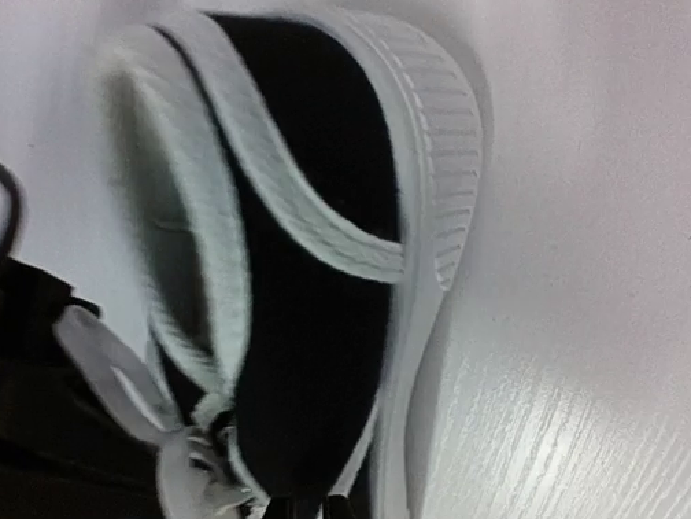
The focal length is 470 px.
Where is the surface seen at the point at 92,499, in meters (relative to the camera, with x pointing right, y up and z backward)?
(-0.068, -0.065, -0.103)

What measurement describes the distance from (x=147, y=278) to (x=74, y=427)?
0.154 feet

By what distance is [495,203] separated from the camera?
0.403ft

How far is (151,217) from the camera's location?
10.3 cm

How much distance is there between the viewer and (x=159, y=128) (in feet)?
0.21

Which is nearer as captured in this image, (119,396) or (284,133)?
(284,133)

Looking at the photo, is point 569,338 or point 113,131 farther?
point 569,338

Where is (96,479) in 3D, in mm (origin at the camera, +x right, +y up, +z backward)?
(-67, -59, -105)

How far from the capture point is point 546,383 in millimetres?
122

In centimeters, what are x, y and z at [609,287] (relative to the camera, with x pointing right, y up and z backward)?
(6.9, -0.7, -11.0)

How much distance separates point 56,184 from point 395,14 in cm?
23.2

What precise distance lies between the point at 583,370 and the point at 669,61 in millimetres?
84

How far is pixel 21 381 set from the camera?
100mm

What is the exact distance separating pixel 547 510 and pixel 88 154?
26.5cm

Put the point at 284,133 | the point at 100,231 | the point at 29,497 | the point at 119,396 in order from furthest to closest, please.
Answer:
the point at 100,231 → the point at 119,396 → the point at 29,497 → the point at 284,133

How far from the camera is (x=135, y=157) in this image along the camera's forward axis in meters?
0.09

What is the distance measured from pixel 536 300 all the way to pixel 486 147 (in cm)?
4.3

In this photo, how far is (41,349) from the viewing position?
0.13 meters

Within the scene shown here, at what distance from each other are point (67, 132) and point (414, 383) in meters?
0.23

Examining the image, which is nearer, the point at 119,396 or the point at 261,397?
the point at 261,397

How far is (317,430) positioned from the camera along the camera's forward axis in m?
0.09

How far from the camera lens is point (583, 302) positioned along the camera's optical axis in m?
0.11

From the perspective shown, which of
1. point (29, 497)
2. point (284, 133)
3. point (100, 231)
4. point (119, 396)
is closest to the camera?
point (284, 133)
